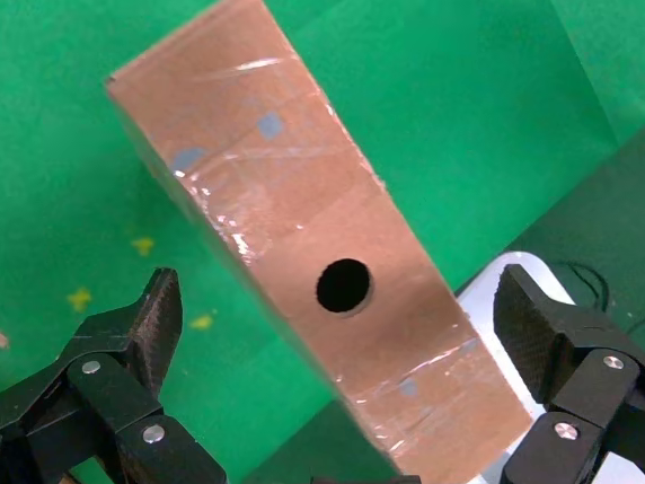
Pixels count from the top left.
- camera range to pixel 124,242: 34 cm
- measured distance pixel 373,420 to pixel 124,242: 25 cm
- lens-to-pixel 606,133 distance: 47 cm
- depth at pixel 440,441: 17 cm
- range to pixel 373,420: 16 cm
